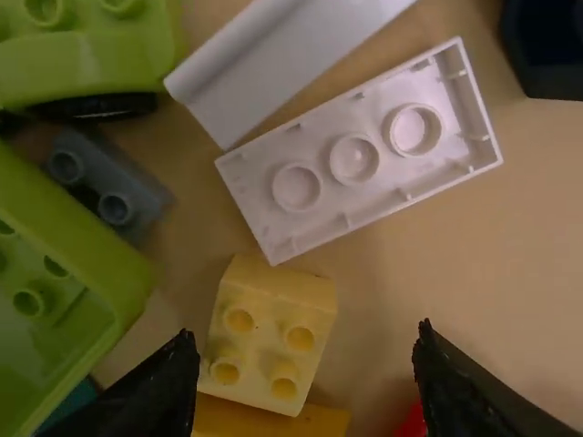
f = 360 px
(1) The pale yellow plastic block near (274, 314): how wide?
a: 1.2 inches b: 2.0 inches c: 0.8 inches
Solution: a
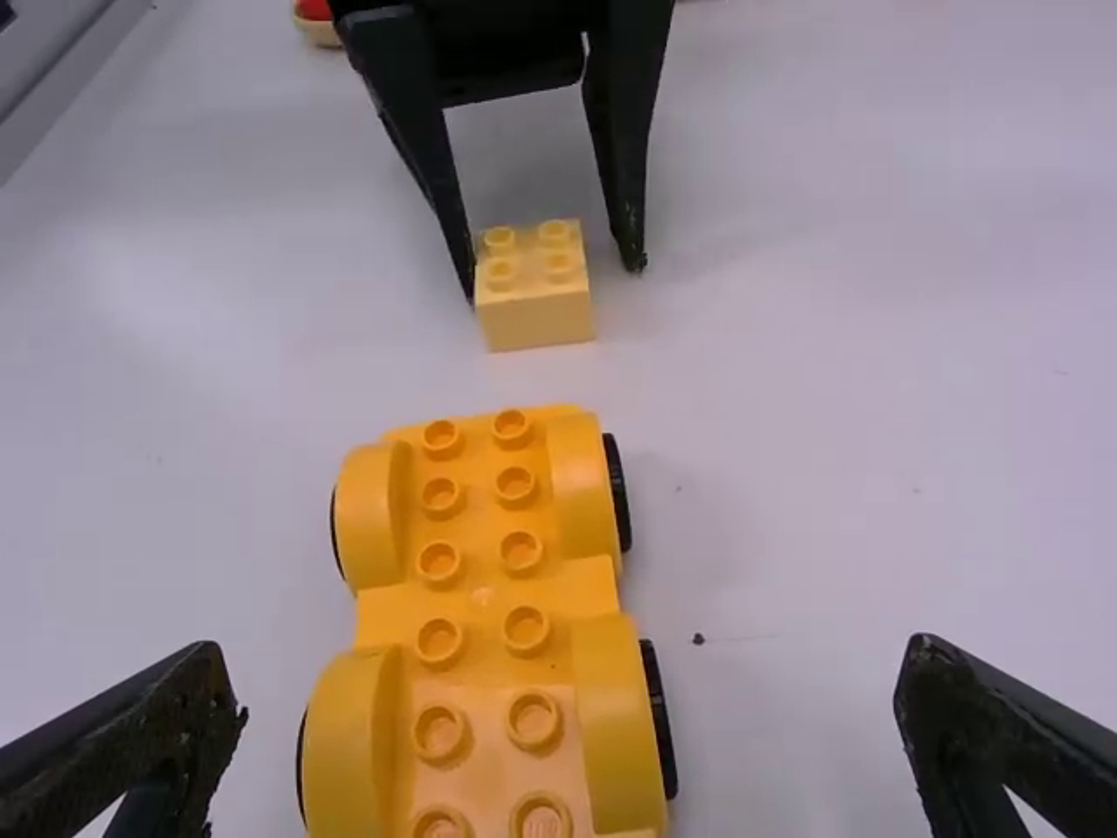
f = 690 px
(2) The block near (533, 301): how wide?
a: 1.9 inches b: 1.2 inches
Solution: b
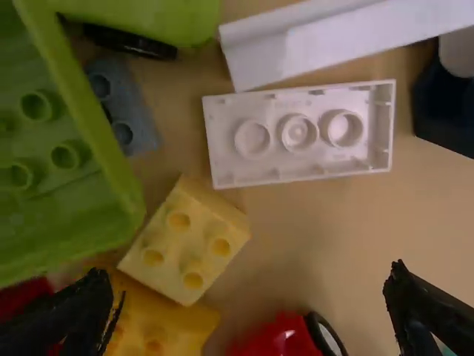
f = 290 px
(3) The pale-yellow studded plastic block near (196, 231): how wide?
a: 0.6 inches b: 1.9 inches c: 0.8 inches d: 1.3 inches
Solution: d
